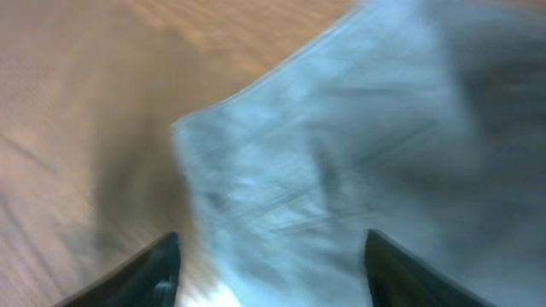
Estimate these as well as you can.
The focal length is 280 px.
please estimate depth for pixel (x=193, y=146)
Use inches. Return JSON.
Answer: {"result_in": 9.4}
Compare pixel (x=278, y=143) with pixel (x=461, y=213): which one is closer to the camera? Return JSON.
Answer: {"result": "pixel (x=461, y=213)"}
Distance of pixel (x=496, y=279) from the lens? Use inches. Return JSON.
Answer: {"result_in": 6.5}
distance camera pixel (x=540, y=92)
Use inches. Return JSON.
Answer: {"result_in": 6.9}
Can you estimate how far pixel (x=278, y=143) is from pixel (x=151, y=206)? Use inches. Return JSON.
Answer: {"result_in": 4.9}
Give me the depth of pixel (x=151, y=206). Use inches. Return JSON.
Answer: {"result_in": 9.4}
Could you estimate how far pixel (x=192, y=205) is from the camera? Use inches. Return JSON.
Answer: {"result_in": 9.0}
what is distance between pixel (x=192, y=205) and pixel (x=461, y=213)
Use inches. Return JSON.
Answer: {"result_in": 7.6}
